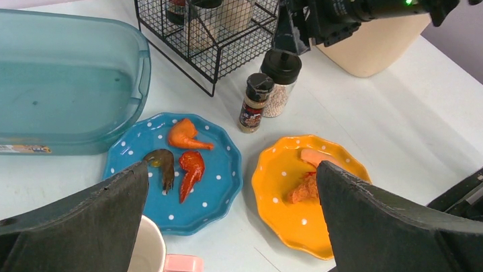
Horizontally speaking, does the pink-handled mug need to move left or right to be in the middle of the image? Right
Determine if the pink-handled mug sits right or left of the bottle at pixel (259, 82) in the picture. Left
Would a robot that picked up the pink-handled mug and carried it to the bottle need to move it farther from the camera or closer to the camera? Farther
Toward the bottle, does the pink-handled mug need to move up or down in the image? Up
